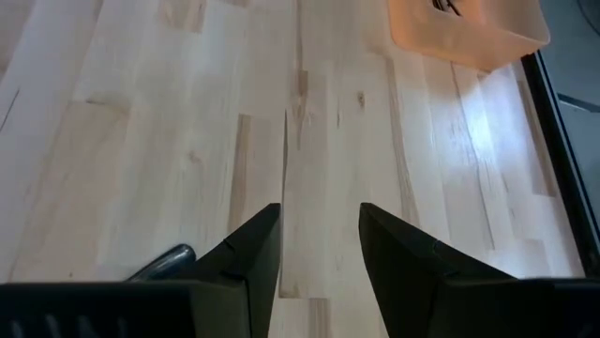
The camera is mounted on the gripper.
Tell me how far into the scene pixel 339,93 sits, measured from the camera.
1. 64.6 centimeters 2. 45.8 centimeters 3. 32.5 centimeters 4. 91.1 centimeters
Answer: 3
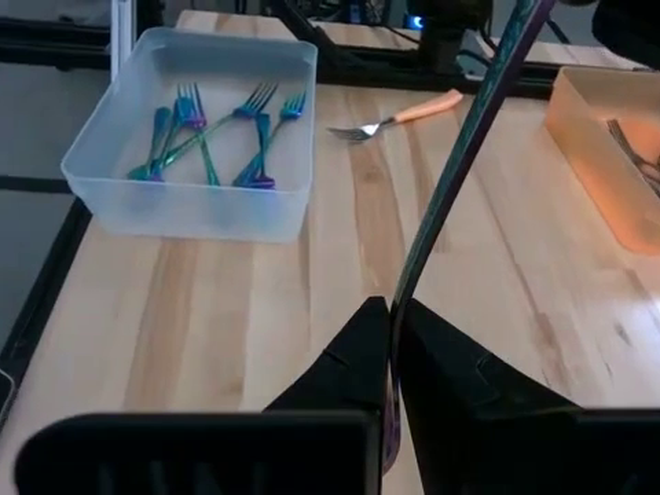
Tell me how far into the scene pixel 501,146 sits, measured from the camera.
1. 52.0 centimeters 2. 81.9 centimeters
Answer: 1
